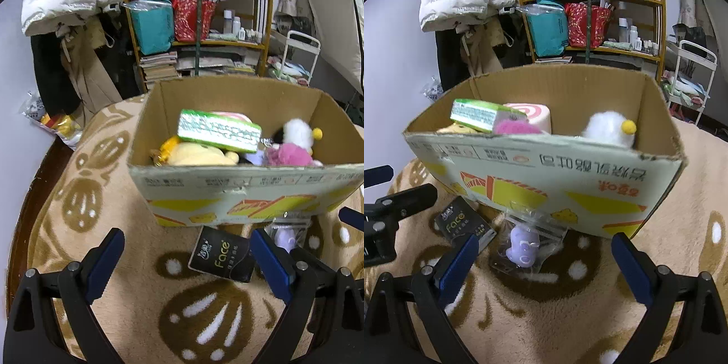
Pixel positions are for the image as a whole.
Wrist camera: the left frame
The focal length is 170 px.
Operator: What's the grasp width for the green tissue pack seen at 218,130?
a. 5.4 centimetres
b. 0.8 centimetres
c. 2.8 centimetres
d. 1.5 centimetres
Robot: c
Operator: What's the camera depth reading for the blanket seen at 134,308?
a. 15.3 centimetres
b. 1.4 centimetres
c. 3.2 centimetres
d. 6.9 centimetres
Robot: a
Operator: I'd like the distance from the camera to the white fluffy toy seen at 299,131.
a. 20.0 centimetres
b. 35.3 centimetres
Robot: a
Operator: Straight-line distance, the plastic bag seen at 50,120 to the pink fluffy toy seen at 288,155?
a. 27.3 centimetres
b. 52.1 centimetres
c. 99.6 centimetres
Robot: c
